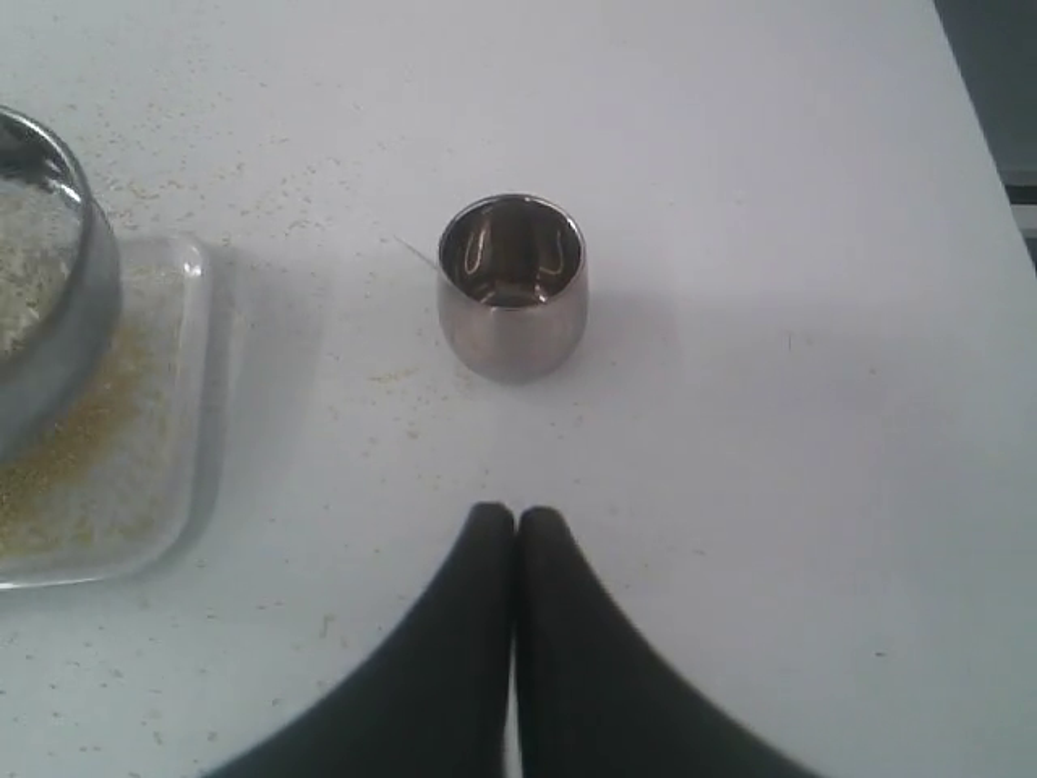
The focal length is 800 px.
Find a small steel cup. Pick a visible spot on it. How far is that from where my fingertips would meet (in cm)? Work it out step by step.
Where the fingertips would meet: at (512, 568), depth ~ 12.0 cm
Small steel cup: at (512, 255), depth ~ 40.7 cm
Ahead = object depth - fingertip depth = 40.7 - 12.0 = 28.7 cm
Right of the fingertips ~ -0.1 cm
Down from the fingertips ~ -8.3 cm
Total distance = sqrt(ahead**2 + right**2 + down**2) = sqrt(28.7**2 + (-0.1)**2 + (-8.3)**2) = 29.9 cm
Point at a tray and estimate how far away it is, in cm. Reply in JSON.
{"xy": [94, 501], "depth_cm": 38.8}
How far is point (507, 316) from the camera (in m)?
0.353
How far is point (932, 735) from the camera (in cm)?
32.6
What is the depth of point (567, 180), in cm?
48.8
